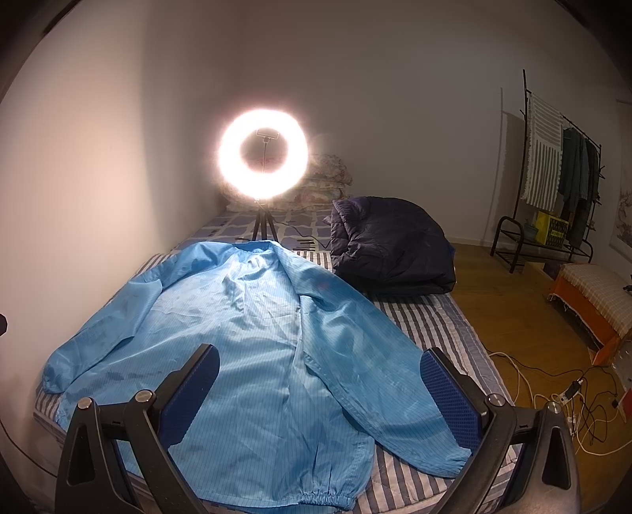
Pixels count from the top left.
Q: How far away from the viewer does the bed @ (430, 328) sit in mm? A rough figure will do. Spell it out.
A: five hundred three millimetres
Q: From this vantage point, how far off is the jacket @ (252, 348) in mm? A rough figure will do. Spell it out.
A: four hundred forty-five millimetres
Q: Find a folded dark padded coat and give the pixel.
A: (390, 245)
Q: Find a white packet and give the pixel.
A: not in frame
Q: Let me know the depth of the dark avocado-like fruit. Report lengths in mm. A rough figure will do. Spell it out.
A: no dark avocado-like fruit visible
